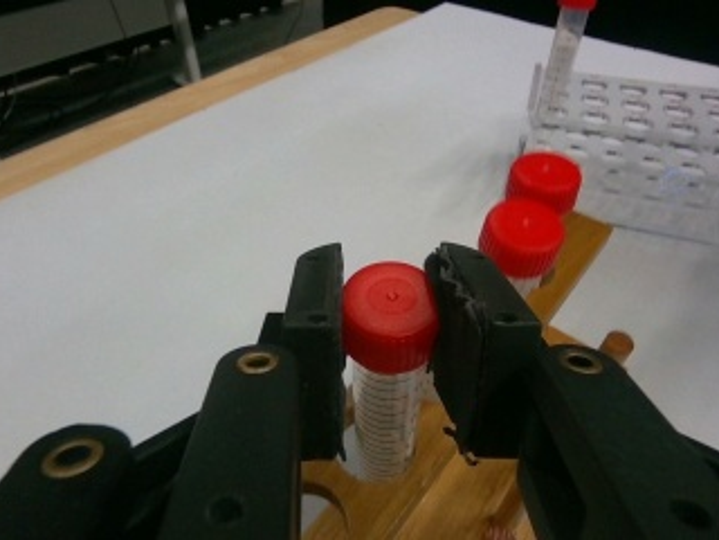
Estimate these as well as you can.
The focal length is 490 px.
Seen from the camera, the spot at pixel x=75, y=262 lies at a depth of 0.310 meters.
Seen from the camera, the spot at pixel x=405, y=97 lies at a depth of 0.472 meters.
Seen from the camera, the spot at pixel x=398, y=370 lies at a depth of 0.087 meters.
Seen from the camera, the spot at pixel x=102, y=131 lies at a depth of 0.463 meters.
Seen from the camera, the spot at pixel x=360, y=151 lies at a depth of 0.403 meters.
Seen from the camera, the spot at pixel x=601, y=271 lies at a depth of 0.304 meters.
